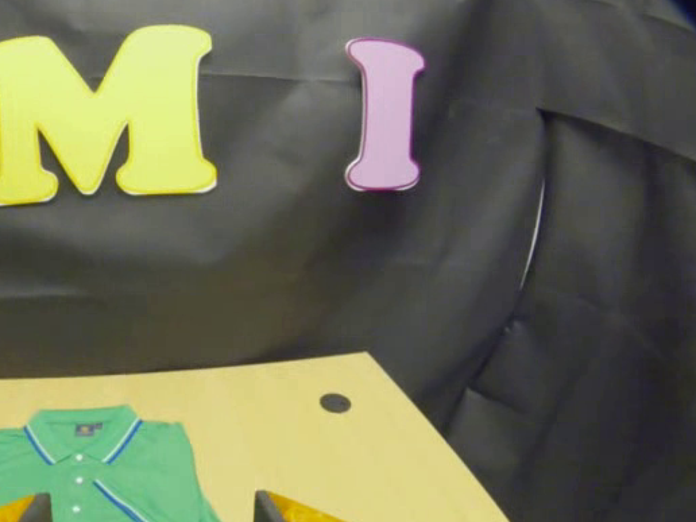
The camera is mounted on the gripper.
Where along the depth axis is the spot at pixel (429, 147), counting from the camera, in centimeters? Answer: Approximately 78.5 centimeters.
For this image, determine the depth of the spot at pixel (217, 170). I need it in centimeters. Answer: Approximately 62.6 centimeters.
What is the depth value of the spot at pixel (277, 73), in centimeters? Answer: Approximately 62.8 centimeters.
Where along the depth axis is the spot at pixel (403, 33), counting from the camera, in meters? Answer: Approximately 0.703 meters.
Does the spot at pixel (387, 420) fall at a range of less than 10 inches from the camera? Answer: No.
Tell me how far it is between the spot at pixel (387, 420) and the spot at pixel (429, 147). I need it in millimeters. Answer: Approximately 542 millimeters.
